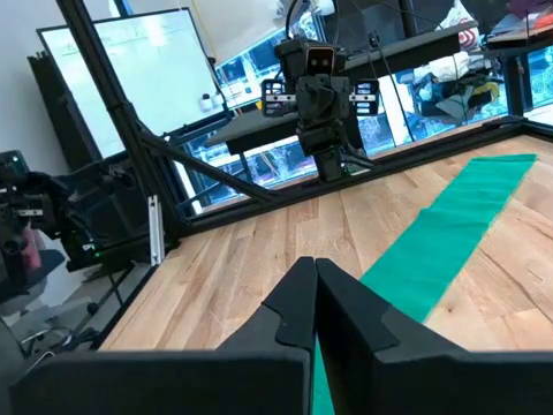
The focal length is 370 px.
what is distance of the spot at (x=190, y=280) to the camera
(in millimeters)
Approximately 599 millimeters

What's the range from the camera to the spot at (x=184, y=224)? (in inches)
Approximately 32.7 inches

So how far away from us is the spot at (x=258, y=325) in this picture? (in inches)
Approximately 2.6 inches

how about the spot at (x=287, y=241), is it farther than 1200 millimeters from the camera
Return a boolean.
False

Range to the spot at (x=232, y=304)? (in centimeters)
Approximately 48.8 centimeters

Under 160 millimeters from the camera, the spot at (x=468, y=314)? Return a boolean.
False

